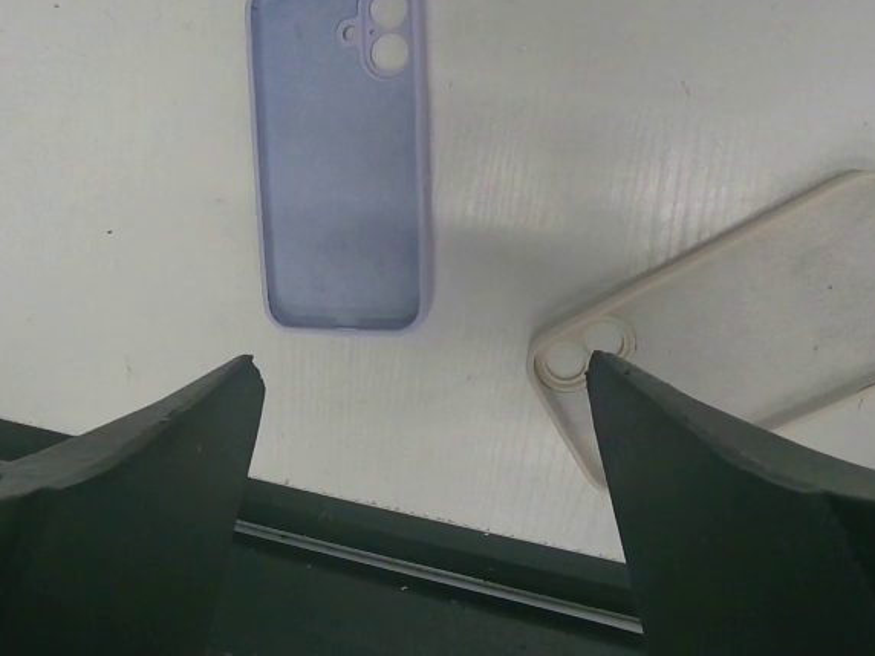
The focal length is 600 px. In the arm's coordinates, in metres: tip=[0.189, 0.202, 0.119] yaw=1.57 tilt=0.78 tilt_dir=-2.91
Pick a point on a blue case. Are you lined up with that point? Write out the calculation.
Blue case: at (341, 124)
Going straight down, the gripper lands at: (485, 305)
Offset right in the image ≈ -0.061 m
Offset up in the image ≈ 0.077 m
Image right, in the arm's axes = (cos(yaw), sin(yaw)) = (cos(1.57), sin(1.57)) = (0.001, 1.000)
Image up, in the arm's axes = (-sin(yaw), cos(yaw)) = (-1.000, 0.001)
Move = offset right * image right + offset up * image up = -0.061 * (0.001, 1.000) + 0.077 * (-1.000, 0.001) = (-0.077, -0.061) m
Goal = tip + move = (0.189, 0.202) + (-0.077, -0.061) = (0.112, 0.141) m
Length of the move = sqrt((-0.077)^2 + (-0.061)^2) = 0.098 m
Lined up (within 0.02 m)? 0.098 >= 0.02, so no
